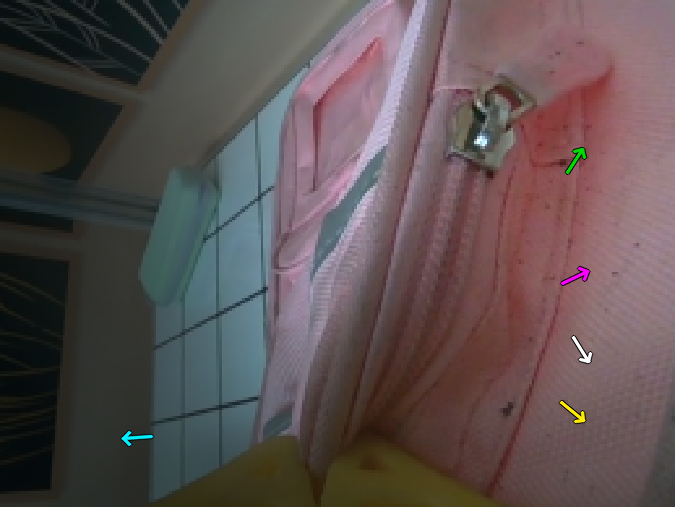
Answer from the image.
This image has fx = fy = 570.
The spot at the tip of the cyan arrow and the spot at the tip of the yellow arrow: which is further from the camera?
The spot at the tip of the cyan arrow
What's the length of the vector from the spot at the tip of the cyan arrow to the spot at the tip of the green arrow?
30.7 in
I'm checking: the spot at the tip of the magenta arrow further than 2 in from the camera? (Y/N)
Y
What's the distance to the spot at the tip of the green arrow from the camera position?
4.1 in
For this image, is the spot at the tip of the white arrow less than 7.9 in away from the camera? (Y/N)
Y
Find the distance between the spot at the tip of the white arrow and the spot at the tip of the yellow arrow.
0.4 in
